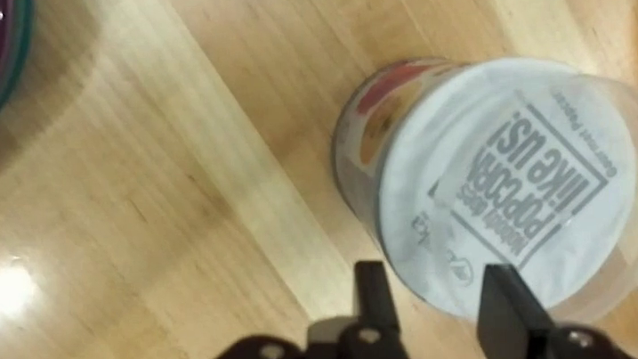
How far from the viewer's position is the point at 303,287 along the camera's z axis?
10.96 inches

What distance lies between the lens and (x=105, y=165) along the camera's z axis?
0.260 m

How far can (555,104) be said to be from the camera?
0.570ft

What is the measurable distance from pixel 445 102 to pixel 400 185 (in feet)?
0.081

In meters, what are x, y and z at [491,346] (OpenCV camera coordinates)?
(0.044, 0.042, 0.163)

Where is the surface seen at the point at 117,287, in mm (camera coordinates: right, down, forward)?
(-84, 45, 269)

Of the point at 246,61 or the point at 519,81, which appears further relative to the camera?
the point at 246,61

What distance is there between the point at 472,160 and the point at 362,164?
4.1 cm

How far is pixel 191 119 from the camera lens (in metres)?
0.261

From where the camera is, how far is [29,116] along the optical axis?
254 millimetres

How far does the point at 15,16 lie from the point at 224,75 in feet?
0.276

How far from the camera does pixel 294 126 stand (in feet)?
0.870

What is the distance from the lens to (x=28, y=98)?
253 mm

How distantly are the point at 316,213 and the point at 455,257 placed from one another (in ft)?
0.318

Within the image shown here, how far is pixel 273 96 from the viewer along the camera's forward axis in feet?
0.861

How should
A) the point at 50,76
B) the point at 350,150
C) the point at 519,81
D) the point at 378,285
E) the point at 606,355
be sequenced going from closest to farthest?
the point at 606,355 → the point at 378,285 → the point at 519,81 → the point at 350,150 → the point at 50,76

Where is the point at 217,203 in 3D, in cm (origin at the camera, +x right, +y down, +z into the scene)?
(-4.2, 1.0, 26.8)

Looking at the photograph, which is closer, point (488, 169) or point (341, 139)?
point (488, 169)

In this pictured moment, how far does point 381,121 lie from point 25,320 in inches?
6.80

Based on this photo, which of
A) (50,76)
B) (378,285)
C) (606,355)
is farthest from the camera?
(50,76)

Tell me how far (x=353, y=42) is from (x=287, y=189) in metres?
0.064

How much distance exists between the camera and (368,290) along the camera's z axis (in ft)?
0.481

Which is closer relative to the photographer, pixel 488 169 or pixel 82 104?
pixel 488 169
